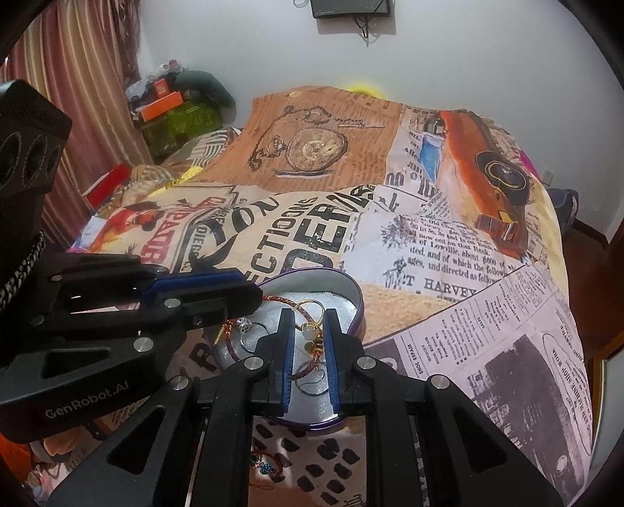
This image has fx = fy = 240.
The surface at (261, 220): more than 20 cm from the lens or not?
Yes
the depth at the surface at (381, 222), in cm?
21.1
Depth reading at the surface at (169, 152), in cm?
133.9
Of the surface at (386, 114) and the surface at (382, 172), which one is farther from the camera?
surface at (386, 114)
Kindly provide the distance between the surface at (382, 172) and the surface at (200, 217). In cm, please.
29.1
